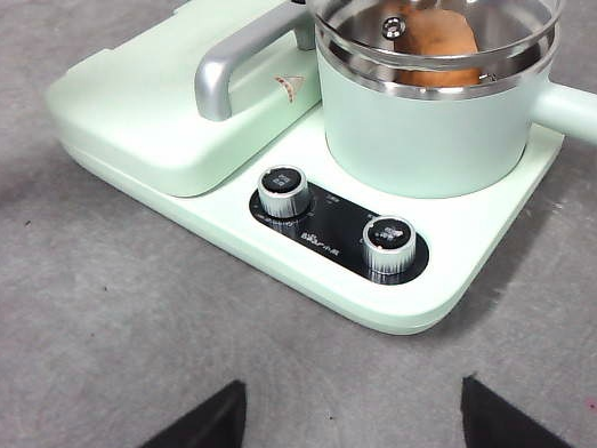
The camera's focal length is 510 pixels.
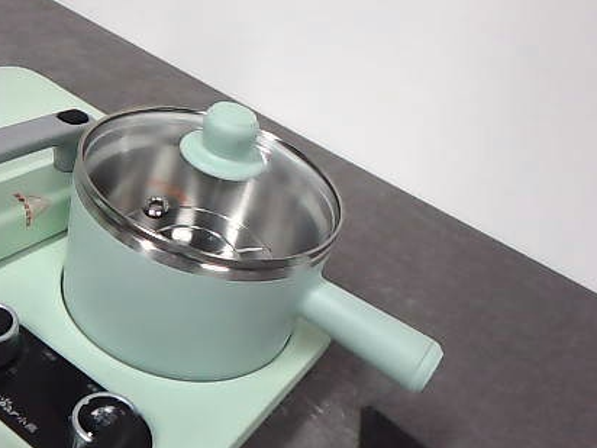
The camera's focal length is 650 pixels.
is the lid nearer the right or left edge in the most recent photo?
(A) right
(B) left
(B)
